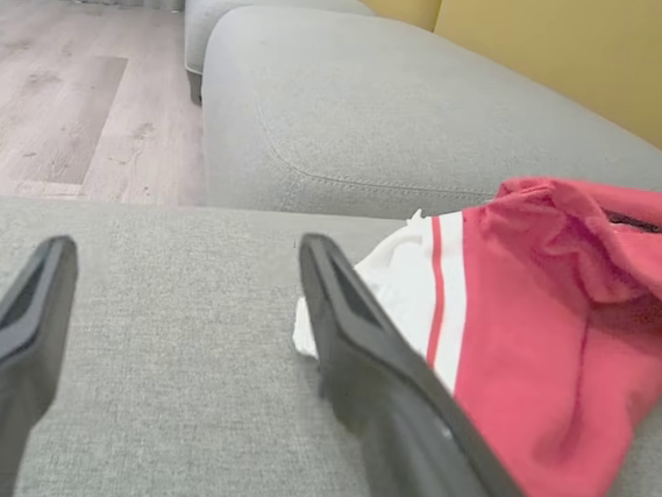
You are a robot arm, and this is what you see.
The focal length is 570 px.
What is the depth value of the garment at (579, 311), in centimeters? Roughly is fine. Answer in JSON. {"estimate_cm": 30}
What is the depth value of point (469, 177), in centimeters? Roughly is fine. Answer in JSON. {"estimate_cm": 63}
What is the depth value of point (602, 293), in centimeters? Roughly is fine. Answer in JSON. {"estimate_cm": 30}
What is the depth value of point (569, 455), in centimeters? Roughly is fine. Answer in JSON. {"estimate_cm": 22}
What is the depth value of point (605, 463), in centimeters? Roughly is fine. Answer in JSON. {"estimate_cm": 22}
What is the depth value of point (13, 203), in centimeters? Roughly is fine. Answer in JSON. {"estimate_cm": 35}
